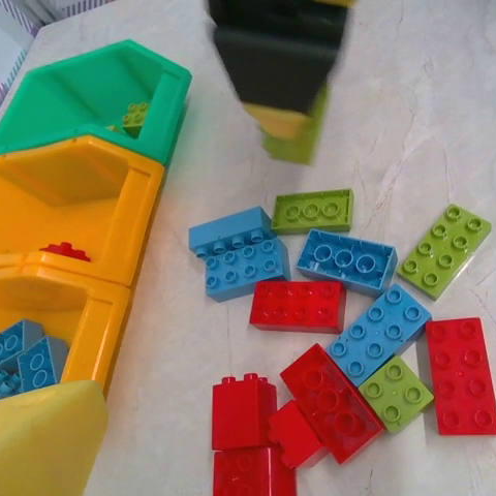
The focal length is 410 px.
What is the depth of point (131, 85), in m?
0.438
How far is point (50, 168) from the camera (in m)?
0.382
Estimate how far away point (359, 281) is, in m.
0.277
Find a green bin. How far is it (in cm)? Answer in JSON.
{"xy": [103, 78], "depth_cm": 43.4}
